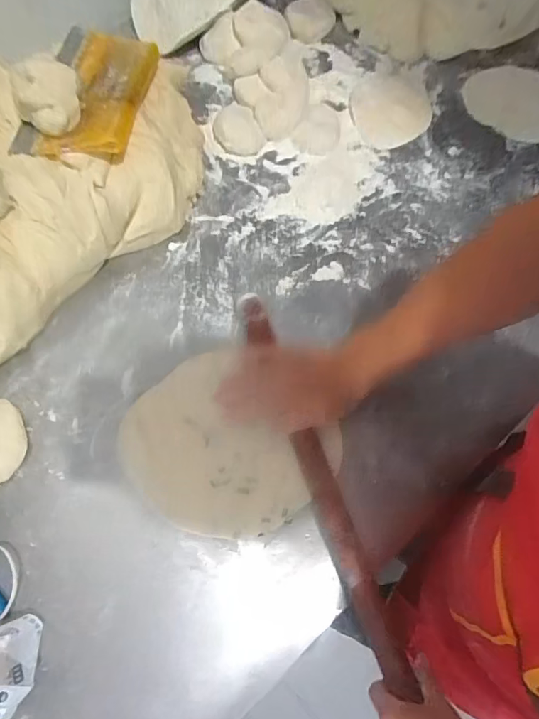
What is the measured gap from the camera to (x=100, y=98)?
54.3 cm

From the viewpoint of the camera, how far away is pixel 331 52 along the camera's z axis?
0.738 meters

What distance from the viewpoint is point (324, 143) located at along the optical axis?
0.677 meters

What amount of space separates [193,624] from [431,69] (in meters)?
0.786

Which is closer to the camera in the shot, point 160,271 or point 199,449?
point 199,449

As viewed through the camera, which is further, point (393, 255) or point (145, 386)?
point (393, 255)

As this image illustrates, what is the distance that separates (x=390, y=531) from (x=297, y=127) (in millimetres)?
531

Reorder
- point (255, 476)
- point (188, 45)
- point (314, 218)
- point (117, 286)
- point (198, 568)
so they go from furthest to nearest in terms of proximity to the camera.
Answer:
point (188, 45) → point (314, 218) → point (117, 286) → point (255, 476) → point (198, 568)

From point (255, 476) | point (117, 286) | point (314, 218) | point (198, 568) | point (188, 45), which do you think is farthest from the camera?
point (188, 45)

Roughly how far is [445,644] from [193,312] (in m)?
0.483

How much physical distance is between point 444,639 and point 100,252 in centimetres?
59.4

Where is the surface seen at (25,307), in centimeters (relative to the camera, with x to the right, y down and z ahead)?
(-26.7, -4.9, 48.7)

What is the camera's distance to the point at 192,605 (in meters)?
0.416

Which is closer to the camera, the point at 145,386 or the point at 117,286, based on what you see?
the point at 145,386

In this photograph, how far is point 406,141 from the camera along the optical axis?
0.684 m

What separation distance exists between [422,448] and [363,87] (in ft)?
1.654

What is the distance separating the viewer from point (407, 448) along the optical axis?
1.624 ft

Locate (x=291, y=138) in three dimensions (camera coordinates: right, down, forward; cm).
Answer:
(2.3, -27.2, 67.3)

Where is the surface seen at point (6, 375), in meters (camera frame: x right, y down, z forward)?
(-0.311, 0.025, 0.507)

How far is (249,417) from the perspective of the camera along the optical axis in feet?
1.631

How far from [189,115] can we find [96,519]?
49.8cm

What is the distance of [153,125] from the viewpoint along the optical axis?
57.8 centimetres

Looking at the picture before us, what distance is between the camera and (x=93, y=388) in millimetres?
506
